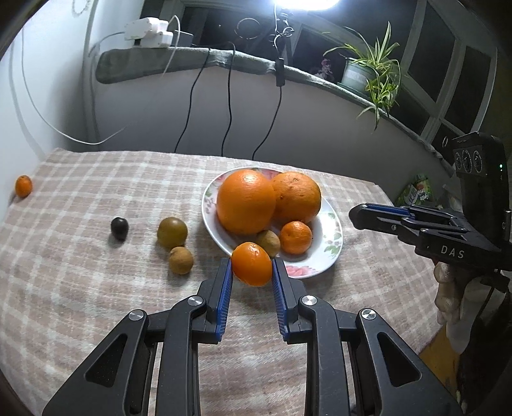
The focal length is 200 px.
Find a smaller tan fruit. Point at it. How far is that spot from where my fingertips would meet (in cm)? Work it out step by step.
Where the fingertips would meet: at (251, 264), depth ≈ 13.1 cm
Smaller tan fruit: at (181, 260), depth ≈ 17.1 cm
Ahead = object depth − fingertip depth = 17.1 − 13.1 = 4.0 cm
Right of the fingertips ≈ -6.6 cm
Down from the fingertips ≈ 0.9 cm
Straight-line distance = √(ahead² + right² + down²) = √(4.0² + (-6.6)² + 0.9²) = 7.8 cm
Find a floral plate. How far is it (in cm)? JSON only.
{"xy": [330, 230], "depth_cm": 24.3}
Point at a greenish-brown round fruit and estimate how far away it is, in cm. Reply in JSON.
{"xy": [172, 232], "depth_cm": 18.8}
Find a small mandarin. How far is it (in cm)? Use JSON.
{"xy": [251, 263], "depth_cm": 11.0}
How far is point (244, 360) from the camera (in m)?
0.13
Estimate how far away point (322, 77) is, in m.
0.85
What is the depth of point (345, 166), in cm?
57.1
